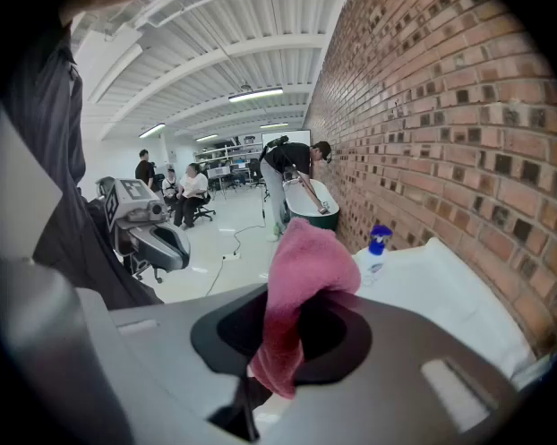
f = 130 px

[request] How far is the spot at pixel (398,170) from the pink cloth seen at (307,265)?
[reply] Approx. 744 mm.
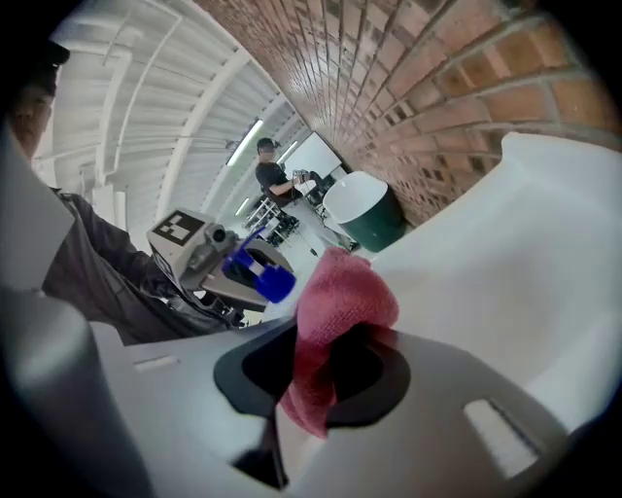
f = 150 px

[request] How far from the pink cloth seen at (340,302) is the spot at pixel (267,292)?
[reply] Approx. 65 mm.
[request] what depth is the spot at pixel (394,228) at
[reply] Approx. 1250 mm.
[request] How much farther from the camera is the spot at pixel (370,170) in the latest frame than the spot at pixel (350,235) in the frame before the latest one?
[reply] 262 mm.
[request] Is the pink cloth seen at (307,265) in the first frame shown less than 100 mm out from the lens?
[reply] Yes.
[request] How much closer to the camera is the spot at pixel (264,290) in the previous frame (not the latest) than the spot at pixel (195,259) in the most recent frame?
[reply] 55 mm.
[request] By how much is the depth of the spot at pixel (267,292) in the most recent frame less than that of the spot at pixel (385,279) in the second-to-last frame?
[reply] 175 mm.
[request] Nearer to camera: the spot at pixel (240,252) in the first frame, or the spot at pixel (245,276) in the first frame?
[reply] The spot at pixel (245,276) in the first frame.
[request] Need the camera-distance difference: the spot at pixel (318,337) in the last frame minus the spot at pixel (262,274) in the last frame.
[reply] Approx. -42 mm.
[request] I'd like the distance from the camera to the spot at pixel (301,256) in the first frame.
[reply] Approx. 85 mm.
